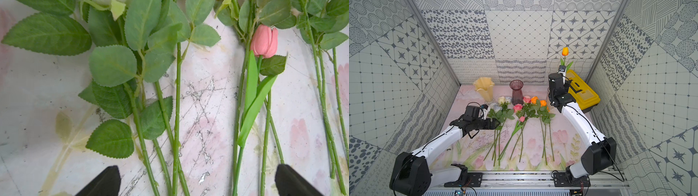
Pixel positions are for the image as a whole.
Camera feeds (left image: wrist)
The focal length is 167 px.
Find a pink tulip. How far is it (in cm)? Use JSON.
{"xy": [264, 41], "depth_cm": 22.7}
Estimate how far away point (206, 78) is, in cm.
22.9
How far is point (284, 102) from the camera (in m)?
0.292
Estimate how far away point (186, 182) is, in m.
0.199
